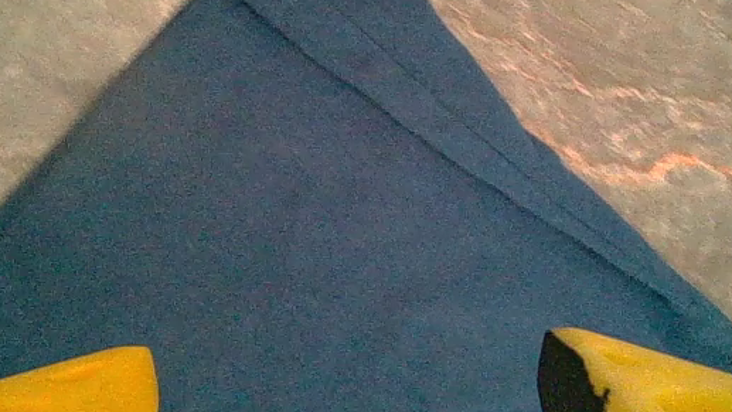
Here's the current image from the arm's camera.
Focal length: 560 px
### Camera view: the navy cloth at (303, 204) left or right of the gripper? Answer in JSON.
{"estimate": "left"}

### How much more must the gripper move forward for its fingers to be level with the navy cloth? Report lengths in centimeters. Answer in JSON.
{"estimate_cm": 10.2}

